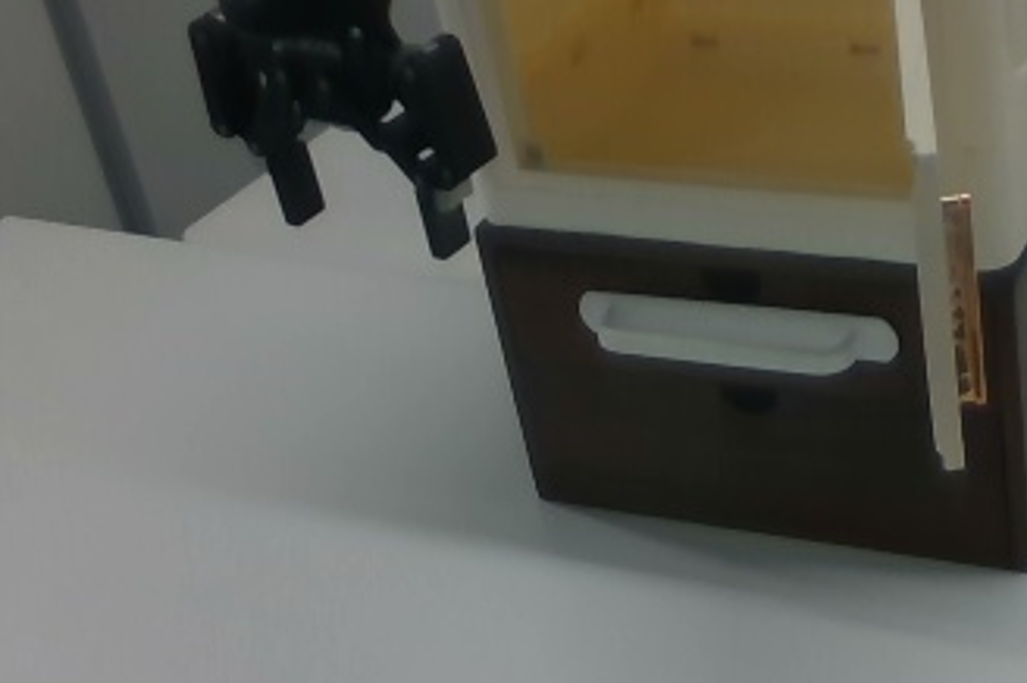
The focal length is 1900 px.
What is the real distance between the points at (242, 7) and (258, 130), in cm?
9.3
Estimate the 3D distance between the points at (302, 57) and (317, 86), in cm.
1.8
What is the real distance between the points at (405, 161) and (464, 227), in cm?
4.4
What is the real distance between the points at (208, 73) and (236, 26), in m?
0.075
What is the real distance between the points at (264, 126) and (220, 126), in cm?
3.7
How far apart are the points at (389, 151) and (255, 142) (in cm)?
8.8
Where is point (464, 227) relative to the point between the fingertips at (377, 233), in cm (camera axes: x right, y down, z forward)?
4.7, 0.0, -3.2
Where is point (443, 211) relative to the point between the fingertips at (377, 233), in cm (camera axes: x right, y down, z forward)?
3.9, -0.5, -4.5
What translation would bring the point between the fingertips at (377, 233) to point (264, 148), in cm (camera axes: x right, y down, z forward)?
-5.1, -3.8, -1.1
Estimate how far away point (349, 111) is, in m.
0.834
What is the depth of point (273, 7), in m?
0.796
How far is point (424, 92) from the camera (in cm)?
80.9
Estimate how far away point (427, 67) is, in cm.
80.5
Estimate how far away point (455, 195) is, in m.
0.858
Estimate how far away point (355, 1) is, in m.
0.806
